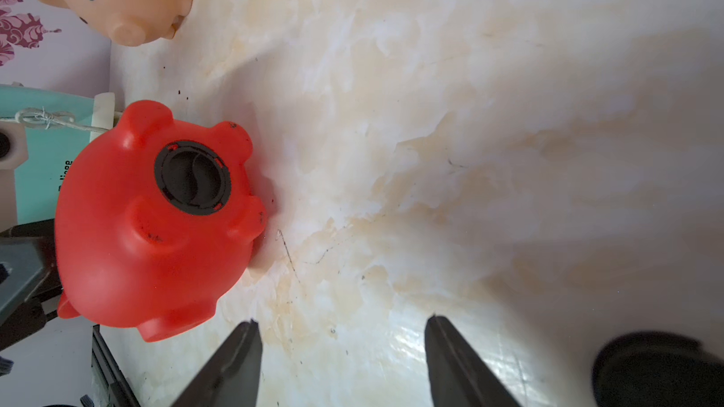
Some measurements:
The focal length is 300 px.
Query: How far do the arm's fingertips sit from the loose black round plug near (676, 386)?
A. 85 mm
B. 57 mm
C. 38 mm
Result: A. 85 mm
